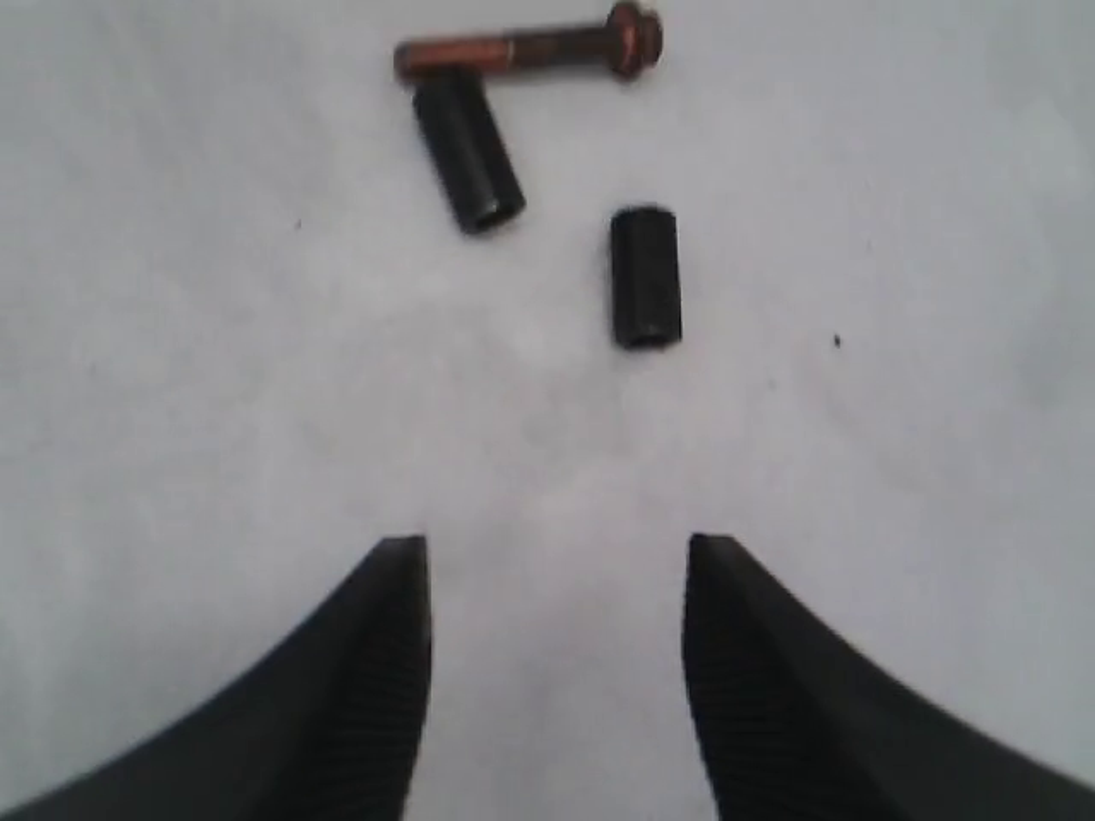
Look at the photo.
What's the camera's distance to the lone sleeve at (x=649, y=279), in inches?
9in
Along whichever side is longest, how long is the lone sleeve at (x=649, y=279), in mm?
38mm
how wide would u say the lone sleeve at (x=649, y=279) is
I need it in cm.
2cm
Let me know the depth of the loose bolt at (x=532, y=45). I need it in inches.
9in
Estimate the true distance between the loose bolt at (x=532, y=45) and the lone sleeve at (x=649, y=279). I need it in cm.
7cm
